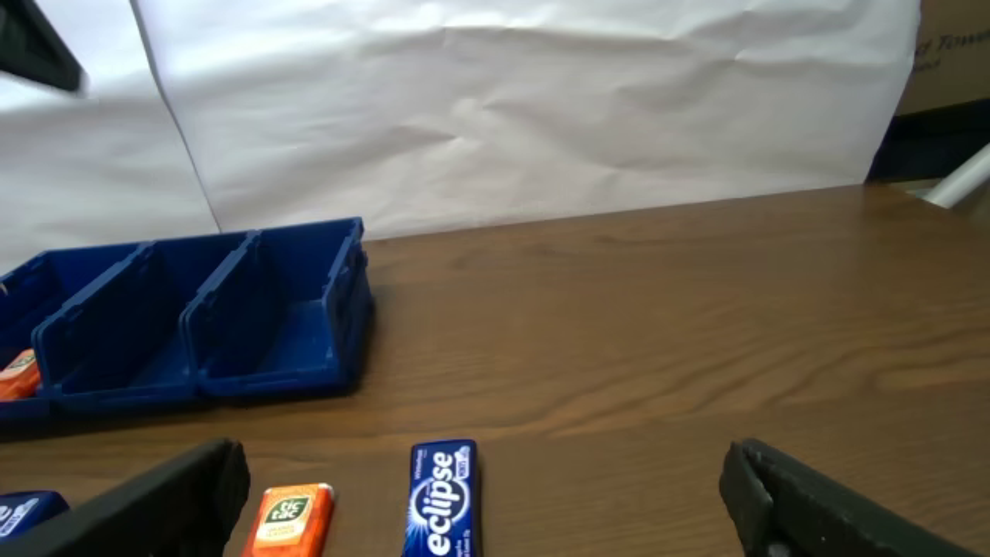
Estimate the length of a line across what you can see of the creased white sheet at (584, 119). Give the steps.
Real size ≈ 80.0 cm
Endpoints: (181, 119), (890, 119)
Size in the image = 890 - 181 = 709 px
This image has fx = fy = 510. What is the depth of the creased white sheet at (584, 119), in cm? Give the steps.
Distance = focal length * real size / size in the image = 510 * 80.0 / 709 = 57.5 cm
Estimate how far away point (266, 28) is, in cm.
49.8
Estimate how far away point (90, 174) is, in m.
0.55
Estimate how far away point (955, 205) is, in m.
0.71
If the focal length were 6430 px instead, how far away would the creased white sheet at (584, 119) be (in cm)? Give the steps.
Distance = focal length * real size / size in the image = 6430 * 80.0 / 709 = 725.5 cm
